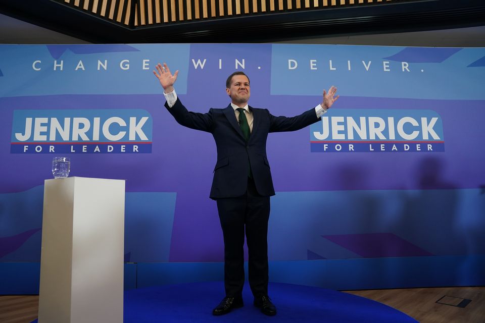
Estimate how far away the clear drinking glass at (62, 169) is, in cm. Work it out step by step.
Opposite edges: (61, 156), (61, 178)
Real size ≈ 12.1 cm
Size in pixels = 178 - 156 = 22 px
Focal length ≈ 340 px
Distance from the camera = focal length · real size / size in pixels = 340 · 12.1 / 22 = 187.0 cm
